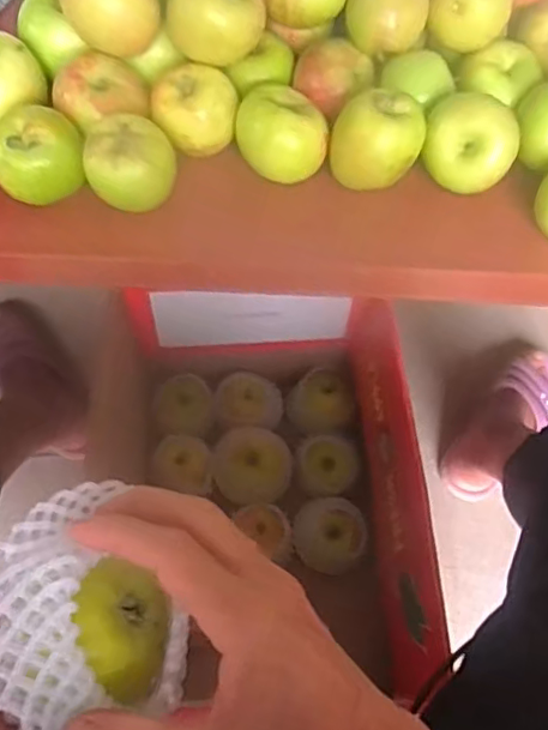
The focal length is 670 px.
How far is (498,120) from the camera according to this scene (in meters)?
0.46

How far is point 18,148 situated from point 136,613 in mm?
318

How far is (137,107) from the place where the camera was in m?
0.49

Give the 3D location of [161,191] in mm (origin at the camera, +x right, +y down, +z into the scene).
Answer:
(-77, -118, 466)

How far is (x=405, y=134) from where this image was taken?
457 millimetres

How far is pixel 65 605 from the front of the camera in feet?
0.75

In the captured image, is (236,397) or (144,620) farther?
(236,397)

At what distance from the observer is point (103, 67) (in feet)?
1.59

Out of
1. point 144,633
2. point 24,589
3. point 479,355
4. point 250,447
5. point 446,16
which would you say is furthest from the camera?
point 479,355

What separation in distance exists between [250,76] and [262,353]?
13.25 inches

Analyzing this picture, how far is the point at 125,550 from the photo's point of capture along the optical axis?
0.801ft

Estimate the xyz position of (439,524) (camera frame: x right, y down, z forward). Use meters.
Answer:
(0.202, 0.195, 0.811)

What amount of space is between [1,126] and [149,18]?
0.12m

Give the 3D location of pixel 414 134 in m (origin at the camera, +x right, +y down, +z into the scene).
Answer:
(0.094, -0.154, 0.460)

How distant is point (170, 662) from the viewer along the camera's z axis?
240 millimetres

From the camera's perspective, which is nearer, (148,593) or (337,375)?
(148,593)

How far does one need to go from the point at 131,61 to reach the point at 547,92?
296 mm

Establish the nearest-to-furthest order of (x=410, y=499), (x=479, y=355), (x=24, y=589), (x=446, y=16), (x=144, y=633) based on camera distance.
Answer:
(x=24, y=589), (x=144, y=633), (x=446, y=16), (x=410, y=499), (x=479, y=355)

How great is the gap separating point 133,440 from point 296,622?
0.54m

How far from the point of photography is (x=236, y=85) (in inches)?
19.83

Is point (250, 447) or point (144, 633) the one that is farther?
point (250, 447)

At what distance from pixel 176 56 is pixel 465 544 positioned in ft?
1.96

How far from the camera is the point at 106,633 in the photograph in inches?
9.49
